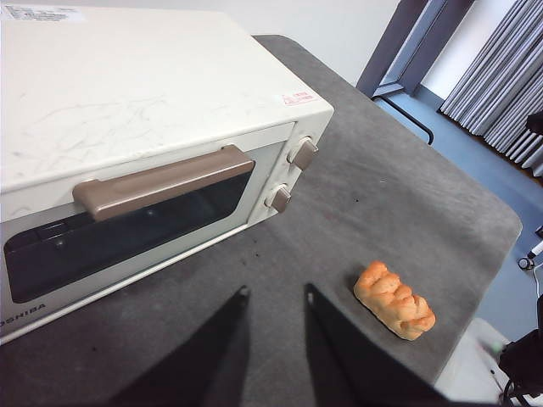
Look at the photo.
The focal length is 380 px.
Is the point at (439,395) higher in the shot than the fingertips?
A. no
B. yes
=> A. no
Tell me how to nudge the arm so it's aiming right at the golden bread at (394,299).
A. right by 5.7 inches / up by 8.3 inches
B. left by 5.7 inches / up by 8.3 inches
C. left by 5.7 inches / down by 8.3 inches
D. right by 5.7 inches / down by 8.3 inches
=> D. right by 5.7 inches / down by 8.3 inches
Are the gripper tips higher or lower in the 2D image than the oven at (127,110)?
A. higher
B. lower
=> B. lower
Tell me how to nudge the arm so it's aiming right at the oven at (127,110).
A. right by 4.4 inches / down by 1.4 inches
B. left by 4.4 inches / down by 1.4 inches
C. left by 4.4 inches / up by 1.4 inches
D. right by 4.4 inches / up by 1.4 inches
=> C. left by 4.4 inches / up by 1.4 inches
